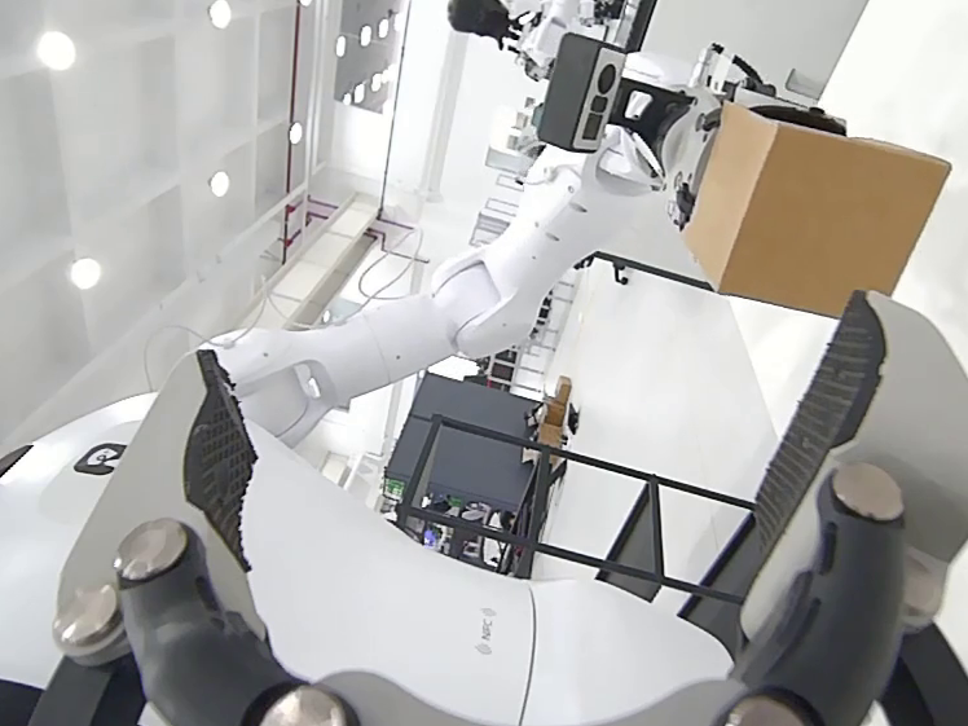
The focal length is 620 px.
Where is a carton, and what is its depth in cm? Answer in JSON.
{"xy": [817, 221], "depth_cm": 27.0}
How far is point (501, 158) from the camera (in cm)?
633.4
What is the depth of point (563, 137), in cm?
37.8
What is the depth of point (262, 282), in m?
6.286
